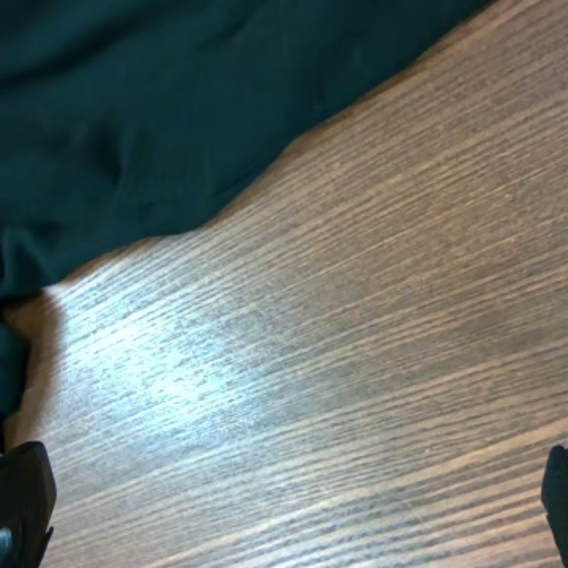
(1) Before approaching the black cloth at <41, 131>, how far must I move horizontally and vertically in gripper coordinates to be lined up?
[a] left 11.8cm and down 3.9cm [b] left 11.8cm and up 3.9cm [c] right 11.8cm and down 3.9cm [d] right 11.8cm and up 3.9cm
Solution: [b]
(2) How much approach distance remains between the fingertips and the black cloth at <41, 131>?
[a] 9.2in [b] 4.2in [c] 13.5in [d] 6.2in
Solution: [d]
